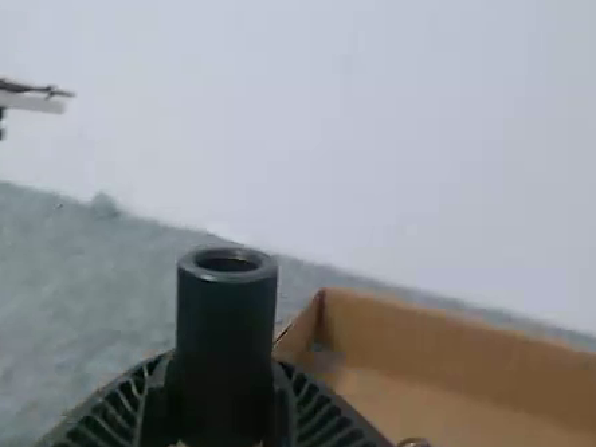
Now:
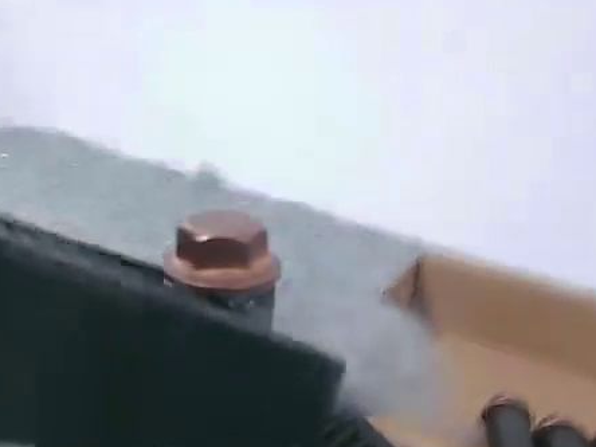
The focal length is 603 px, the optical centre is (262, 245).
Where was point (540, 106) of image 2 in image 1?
[439, 126]
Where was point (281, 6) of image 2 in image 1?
[174, 25]
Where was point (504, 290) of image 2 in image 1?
[411, 318]
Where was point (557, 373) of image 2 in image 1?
[470, 403]
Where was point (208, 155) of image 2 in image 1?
[106, 182]
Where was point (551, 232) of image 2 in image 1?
[457, 252]
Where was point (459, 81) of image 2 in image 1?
[359, 101]
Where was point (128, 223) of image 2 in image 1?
[10, 262]
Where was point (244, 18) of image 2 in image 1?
[137, 37]
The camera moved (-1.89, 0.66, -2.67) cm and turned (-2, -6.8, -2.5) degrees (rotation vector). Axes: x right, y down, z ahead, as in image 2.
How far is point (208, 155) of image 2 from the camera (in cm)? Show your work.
In image 1: (106, 182)
Lens distortion: small
Corrected for the turn = (106, 182) rotated by (2, 6.8, 2.5) degrees = (183, 157)
Disparity in x = 183 − 208 = -25 px
Pixels from centre = 183 − 262 = -79 px
Depth = (focal length × move right − pixels from centre × move ahead) ÷ disparity = (603 × (-1.89) − (-79) × (-2.67)) ÷ (-25) = (-1139.67 − 210.93) ÷ (-25) = -1350.6 ÷ (-25) = 54.0 cm
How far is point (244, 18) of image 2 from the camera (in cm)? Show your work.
In image 1: (137, 37)
Lens distortion: small
Corrected for the turn = (137, 37) rotated by (2, 6.8, 2.5) degrees = (219, 13)
Disparity in x = 219 − 244 = -25 px
Pixels from centre = 219 − 262 = -43 px
Depth = (focal length × move right − pixels from centre × move ahead) ÷ disparity = (603 × (-1.89) − (-43) × (-2.67)) ÷ (-25) = (-1139.67 − 114.81) ÷ (-25) = -1254.48 ÷ (-25) = 50.2 cm
